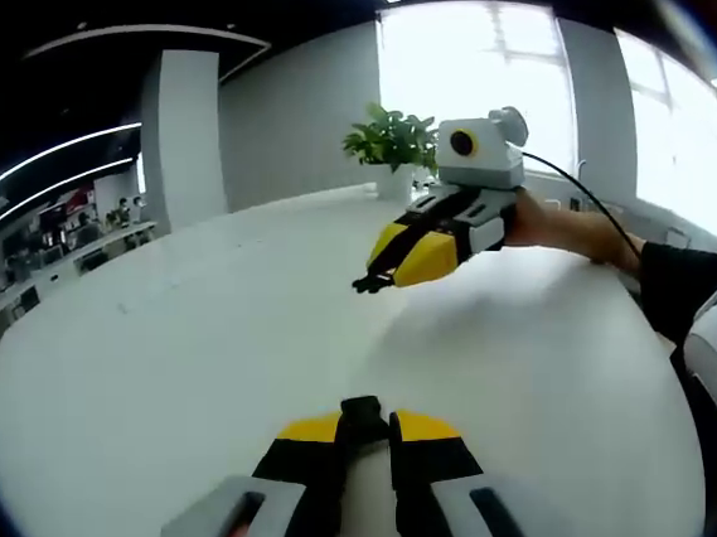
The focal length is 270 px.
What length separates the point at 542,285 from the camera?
25.2cm

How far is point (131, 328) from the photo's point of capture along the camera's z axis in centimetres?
20.4

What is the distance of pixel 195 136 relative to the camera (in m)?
2.231

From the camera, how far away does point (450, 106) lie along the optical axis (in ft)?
6.269

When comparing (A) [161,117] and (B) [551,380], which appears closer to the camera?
(B) [551,380]

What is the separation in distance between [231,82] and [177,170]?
66.00 inches

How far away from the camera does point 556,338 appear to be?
6.49 inches

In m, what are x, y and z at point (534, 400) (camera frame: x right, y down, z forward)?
(0.103, 0.074, 0.116)

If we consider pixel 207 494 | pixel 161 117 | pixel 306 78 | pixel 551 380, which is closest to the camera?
pixel 207 494

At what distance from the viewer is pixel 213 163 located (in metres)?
2.523

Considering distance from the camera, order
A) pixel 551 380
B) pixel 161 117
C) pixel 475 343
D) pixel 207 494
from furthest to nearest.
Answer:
1. pixel 161 117
2. pixel 475 343
3. pixel 551 380
4. pixel 207 494

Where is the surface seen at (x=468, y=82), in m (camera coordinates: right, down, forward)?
(0.928, -1.624, 1.745)

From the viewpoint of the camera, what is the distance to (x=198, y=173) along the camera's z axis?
93.74 inches

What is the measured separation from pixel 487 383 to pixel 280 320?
0.167m

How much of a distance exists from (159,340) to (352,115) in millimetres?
2620

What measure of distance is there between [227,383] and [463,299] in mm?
208

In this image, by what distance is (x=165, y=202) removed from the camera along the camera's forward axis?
2102 millimetres

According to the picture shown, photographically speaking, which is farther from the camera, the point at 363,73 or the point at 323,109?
the point at 323,109

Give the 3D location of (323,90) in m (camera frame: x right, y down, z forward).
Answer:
(-0.361, -1.853, 2.298)

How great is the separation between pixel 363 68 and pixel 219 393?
2794 mm

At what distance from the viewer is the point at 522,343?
16.6cm

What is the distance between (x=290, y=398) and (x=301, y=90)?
3.077 m

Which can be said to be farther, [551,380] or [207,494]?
[551,380]
